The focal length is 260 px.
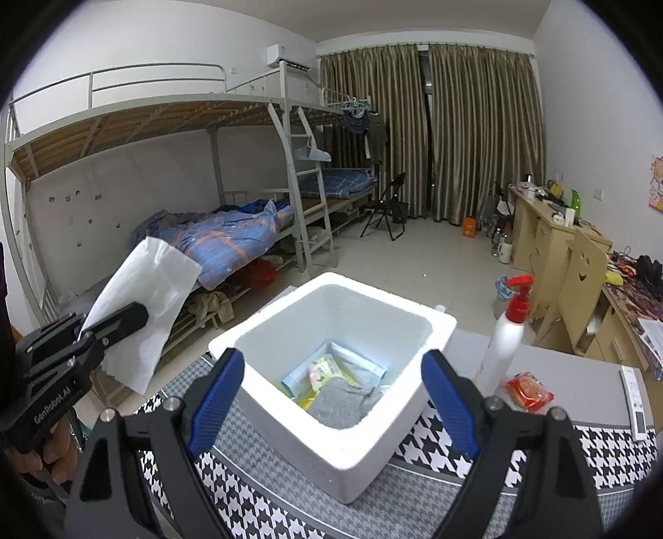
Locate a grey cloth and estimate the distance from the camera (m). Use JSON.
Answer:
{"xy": [344, 400], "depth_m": 0.254}

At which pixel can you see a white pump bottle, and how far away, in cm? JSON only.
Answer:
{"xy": [508, 336], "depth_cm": 23.2}

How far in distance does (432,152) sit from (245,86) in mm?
2643

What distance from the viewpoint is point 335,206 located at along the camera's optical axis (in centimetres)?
269.9

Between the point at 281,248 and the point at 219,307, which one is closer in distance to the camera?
the point at 219,307

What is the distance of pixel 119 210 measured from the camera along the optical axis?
1.458m

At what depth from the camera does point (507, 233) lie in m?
2.270

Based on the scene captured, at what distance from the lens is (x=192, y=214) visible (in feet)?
6.323

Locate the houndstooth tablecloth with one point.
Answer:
(414, 498)

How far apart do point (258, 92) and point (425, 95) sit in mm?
2300

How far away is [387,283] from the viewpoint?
2069 mm

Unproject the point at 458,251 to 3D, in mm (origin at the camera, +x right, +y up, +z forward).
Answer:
(1393, 344, 2540)

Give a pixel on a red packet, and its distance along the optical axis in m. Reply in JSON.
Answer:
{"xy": [528, 392], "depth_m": 0.267}

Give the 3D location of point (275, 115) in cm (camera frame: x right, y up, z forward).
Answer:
(-40.2, 118.2, 149.5)

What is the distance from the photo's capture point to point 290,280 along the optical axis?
7.180ft

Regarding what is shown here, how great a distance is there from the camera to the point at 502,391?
0.998 feet

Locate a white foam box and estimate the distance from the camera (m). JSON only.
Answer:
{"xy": [332, 440], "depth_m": 0.137}

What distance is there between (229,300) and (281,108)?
1498 mm

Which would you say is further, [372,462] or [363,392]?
[363,392]

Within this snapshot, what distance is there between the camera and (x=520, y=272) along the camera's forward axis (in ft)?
6.679

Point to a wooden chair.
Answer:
(580,274)

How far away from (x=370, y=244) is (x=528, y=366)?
2.532 metres

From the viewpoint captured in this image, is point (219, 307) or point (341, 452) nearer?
point (341, 452)
